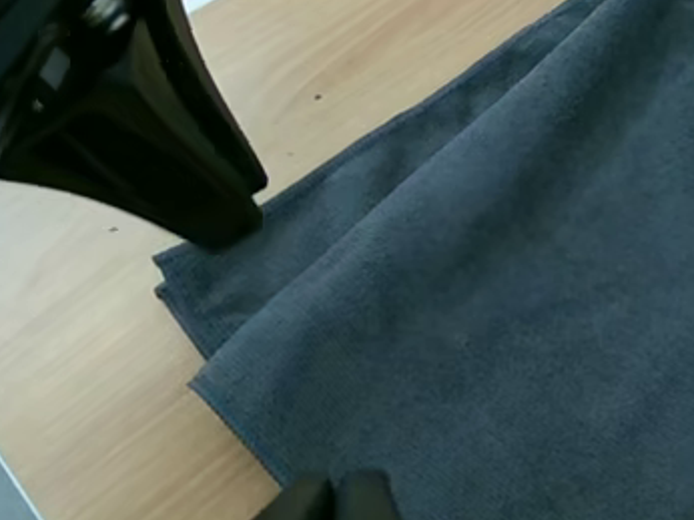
Estimate depth: pixel (261, 270).
Answer:
Around 13.4 inches.
Depth comparison between pixel (295, 334) and pixel (337, 159): which is farther?
Answer:
Pixel (337, 159).
Pixel (594, 127) and pixel (123, 470): which is further from the camera?
Answer:
Pixel (594, 127).
Give the 3D distance separating pixel (295, 334) and pixel (418, 55).
Answer:
Around 7.3 inches.
camera to pixel (418, 55) distance pls
Answer:
Around 16.3 inches.
